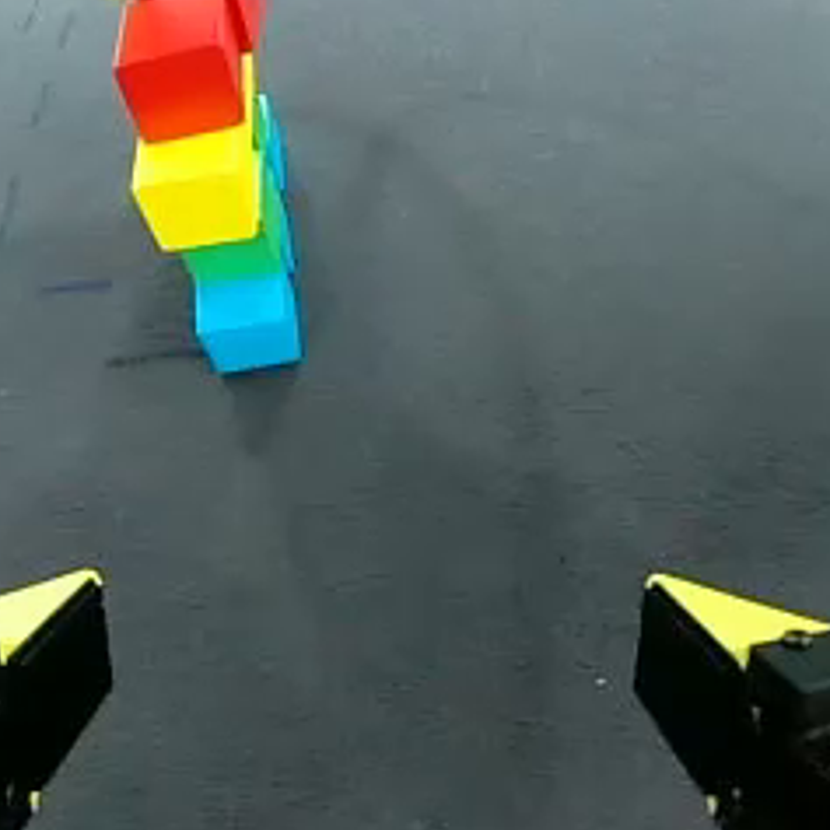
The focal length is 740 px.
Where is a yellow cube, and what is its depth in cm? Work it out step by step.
Location: (201, 187)
Opposite edges: (139, 159), (258, 150)
Size in pixels = √((258 − 139)² + (159 − 150)²) = 119 px
Actual size ≈ 3.4 cm
Distance from the camera = focal length × actual size ÷ size in pixels = 740 × 3.4 ÷ 119 = 21.1 cm
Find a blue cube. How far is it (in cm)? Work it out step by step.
Location: (246, 316)
Opposite edges: (197, 329), (298, 319)
Size in pixels = √((298 − 197)² + (329 − 319)²) = 101 px
Actual size ≈ 3.4 cm
Distance from the camera = focal length × actual size ÷ size in pixels = 740 × 3.4 ÷ 101 = 24.9 cm
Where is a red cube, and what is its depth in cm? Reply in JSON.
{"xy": [176, 71], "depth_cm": 18.3}
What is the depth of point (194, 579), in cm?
22.5
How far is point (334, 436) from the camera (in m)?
0.25
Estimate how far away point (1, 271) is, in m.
0.30
